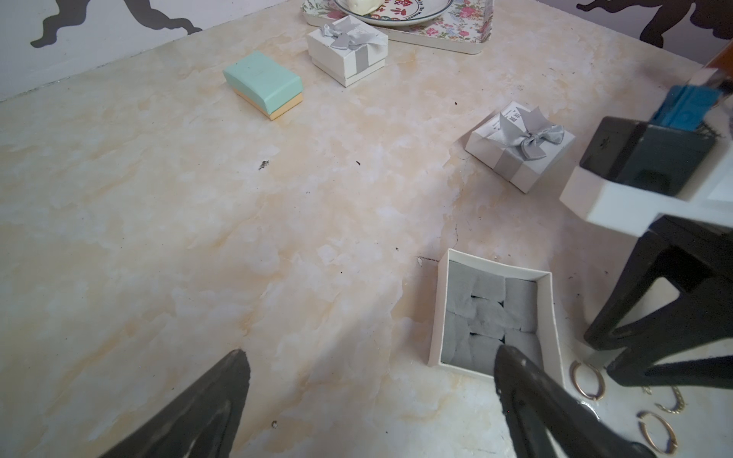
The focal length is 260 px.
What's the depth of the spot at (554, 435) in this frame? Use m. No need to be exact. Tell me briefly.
Estimated at 0.07 metres.

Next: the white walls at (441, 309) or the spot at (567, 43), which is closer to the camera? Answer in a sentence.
The white walls at (441, 309) are the nearer one.

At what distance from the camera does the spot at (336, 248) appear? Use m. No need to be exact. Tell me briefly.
Somewhere near 0.22 metres.

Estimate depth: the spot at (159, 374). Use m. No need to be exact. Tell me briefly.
Approximately 0.17 metres.

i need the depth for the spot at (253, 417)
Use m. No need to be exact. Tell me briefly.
About 0.16 metres.

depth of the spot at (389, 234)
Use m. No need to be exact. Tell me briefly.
Looks like 0.23 metres.

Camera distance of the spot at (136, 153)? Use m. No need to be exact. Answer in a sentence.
It's 0.27 metres away.

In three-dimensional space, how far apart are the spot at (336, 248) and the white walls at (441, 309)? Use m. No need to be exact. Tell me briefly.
Around 0.10 metres.

